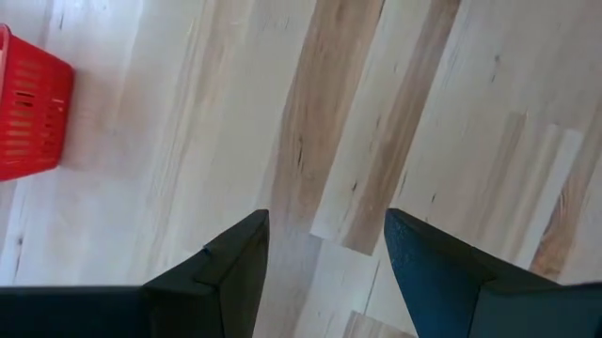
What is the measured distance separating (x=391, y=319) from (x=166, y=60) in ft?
0.817

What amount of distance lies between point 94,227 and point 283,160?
175 millimetres

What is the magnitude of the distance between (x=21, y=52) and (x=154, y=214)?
0.465ft

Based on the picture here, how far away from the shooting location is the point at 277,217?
217 millimetres

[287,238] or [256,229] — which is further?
[287,238]

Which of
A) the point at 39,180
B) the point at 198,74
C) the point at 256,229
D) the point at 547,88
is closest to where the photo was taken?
the point at 256,229

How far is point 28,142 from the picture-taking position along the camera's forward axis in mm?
228

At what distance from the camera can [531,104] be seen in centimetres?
18.0

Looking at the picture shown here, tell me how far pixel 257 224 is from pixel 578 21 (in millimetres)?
217

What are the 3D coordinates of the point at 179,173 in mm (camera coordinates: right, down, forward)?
(-95, 1, 233)

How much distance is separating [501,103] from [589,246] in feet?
0.318

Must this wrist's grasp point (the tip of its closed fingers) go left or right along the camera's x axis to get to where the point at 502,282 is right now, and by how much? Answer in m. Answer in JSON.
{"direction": "right", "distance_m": 0.028}

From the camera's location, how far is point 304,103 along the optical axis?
21.0 cm

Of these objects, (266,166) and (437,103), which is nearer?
(437,103)

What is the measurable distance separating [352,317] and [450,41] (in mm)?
192

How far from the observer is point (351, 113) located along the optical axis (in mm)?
203

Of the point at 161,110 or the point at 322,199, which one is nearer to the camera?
the point at 322,199

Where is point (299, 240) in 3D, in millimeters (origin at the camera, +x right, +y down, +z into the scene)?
(-2, 49, 214)

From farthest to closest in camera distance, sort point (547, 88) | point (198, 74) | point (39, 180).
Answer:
1. point (39, 180)
2. point (198, 74)
3. point (547, 88)

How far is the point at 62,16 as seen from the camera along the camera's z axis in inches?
10.05

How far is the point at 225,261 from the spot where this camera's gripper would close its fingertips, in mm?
50

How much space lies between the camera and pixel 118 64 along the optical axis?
244 millimetres

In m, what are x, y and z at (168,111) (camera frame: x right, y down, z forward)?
(-0.104, -0.047, 0.234)

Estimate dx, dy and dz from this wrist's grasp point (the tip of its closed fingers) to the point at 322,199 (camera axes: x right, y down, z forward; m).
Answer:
(0.003, 0.000, 0.100)

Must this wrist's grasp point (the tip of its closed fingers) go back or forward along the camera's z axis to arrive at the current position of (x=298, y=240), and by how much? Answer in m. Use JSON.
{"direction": "forward", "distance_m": 0.104}

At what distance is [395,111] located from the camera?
0.197m

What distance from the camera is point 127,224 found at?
9.66 inches
